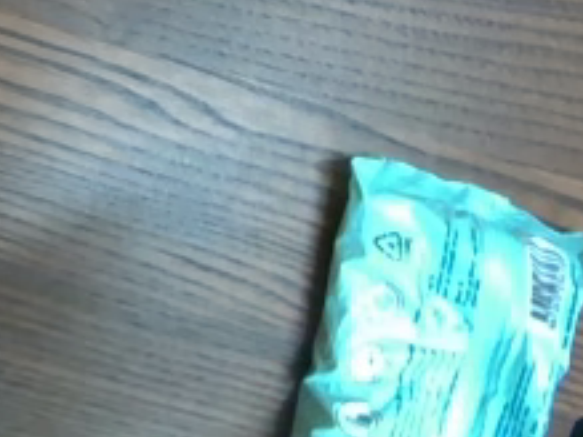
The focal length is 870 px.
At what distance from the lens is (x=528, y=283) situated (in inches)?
10.83

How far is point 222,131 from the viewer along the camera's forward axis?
27.0 cm

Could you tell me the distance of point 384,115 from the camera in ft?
0.939

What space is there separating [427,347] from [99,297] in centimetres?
9.7

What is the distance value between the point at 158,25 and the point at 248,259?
7.8 centimetres

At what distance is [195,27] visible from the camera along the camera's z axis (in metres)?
0.265

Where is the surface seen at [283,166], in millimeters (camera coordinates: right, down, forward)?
(-3, -16, 277)

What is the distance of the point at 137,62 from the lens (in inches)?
10.23

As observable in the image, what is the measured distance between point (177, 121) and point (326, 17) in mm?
58

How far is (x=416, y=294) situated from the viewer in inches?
10.57

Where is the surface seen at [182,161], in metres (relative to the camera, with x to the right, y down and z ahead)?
(-0.034, -0.018, 0.267)

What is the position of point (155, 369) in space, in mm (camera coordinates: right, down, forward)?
(-42, 46, 269)

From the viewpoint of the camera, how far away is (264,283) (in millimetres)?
278

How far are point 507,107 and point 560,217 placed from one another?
40mm

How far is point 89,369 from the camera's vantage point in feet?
0.860

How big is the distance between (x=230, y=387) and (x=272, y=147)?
7.6 centimetres

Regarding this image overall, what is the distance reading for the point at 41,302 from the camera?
25.6 cm

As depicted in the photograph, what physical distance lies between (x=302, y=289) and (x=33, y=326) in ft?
0.278
